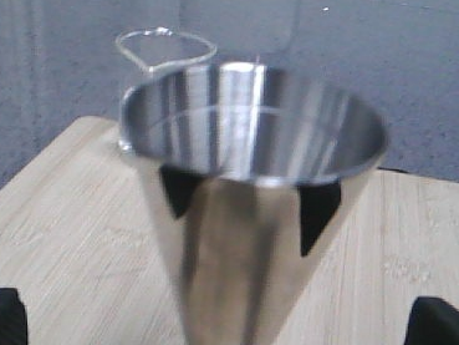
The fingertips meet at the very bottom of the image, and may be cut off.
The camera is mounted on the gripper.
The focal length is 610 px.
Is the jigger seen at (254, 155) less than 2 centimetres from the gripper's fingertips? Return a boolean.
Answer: False
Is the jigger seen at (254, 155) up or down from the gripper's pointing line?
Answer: Up
